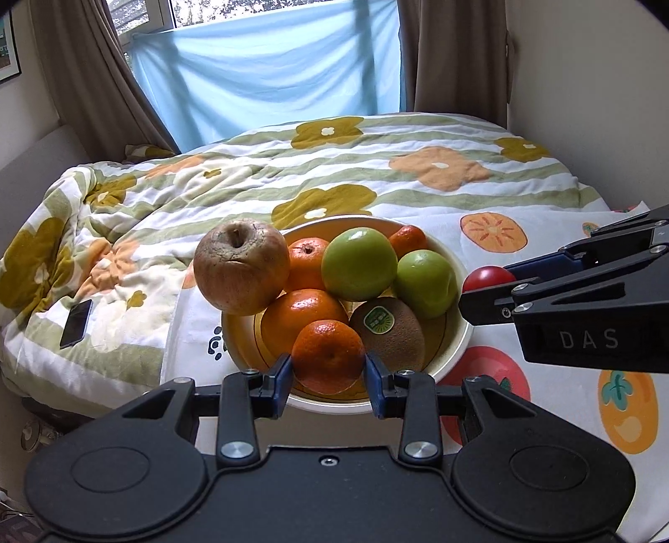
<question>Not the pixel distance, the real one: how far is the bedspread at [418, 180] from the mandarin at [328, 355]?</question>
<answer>728 millimeters</answer>
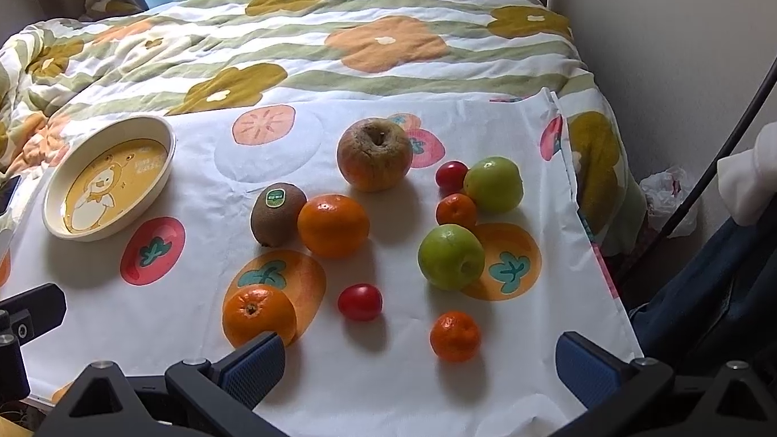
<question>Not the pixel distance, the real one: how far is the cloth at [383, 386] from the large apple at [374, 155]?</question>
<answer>197 millimeters</answer>
